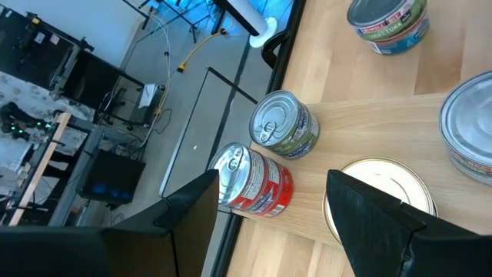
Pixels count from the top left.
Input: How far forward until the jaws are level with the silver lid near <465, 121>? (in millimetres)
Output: 100 mm or so.
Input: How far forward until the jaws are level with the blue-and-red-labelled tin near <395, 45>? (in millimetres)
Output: 290 mm or so.
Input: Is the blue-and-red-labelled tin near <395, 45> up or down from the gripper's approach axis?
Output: The gripper should go up.
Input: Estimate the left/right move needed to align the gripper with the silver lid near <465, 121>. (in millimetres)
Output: It comes to 168 mm to the right.
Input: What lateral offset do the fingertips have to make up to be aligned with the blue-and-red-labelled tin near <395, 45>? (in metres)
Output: Roughly 0.204 m to the right.
